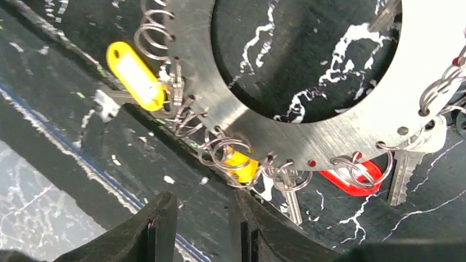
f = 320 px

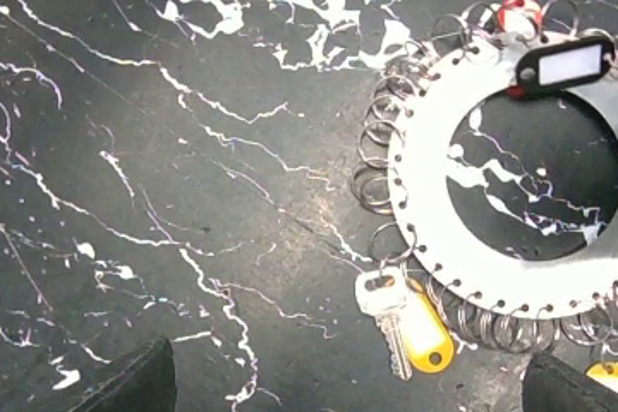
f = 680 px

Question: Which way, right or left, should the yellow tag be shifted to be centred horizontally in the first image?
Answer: right

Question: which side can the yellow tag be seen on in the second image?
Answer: right

